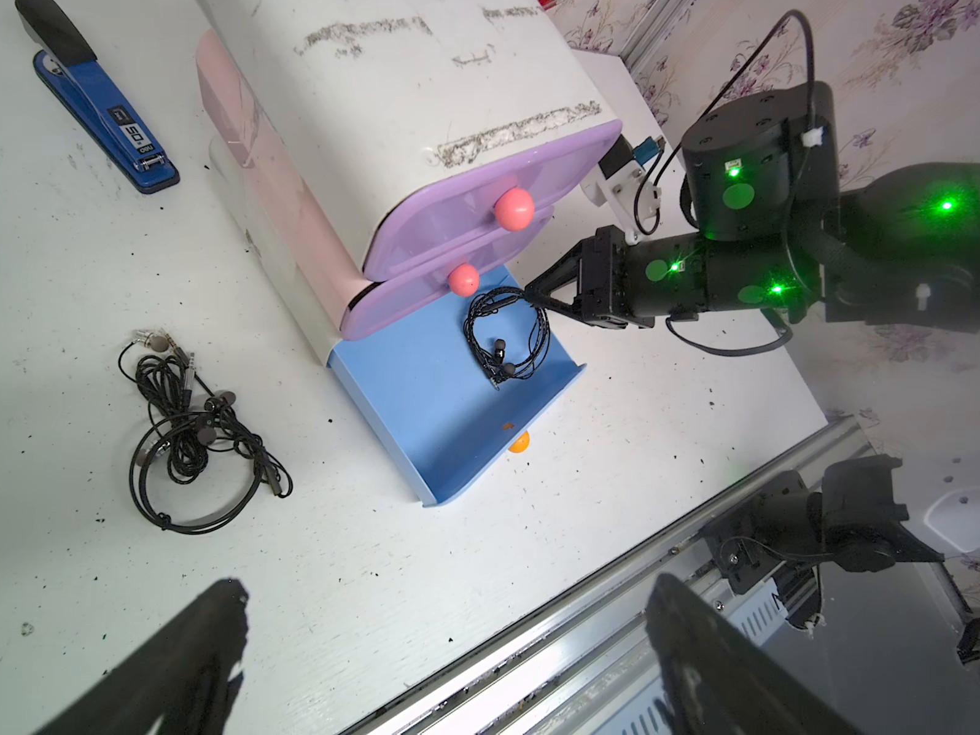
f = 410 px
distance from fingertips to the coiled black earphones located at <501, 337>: 35.8 centimetres
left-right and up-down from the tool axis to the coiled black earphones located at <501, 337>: right 5.9 centimetres, then down 8.9 centimetres
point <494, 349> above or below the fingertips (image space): above
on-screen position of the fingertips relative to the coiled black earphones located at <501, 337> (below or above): below
